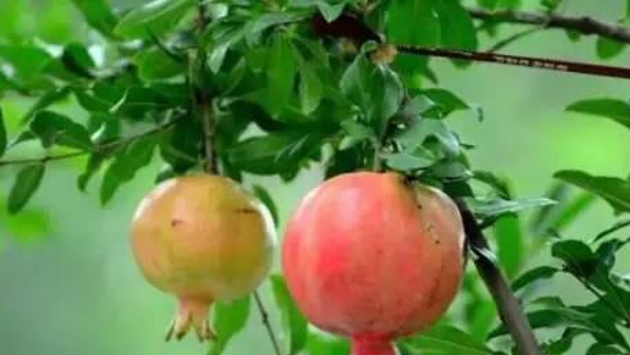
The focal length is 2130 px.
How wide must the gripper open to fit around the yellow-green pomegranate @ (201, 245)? About 6.8 centimetres.
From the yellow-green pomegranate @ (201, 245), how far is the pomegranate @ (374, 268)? About 14.5 centimetres.
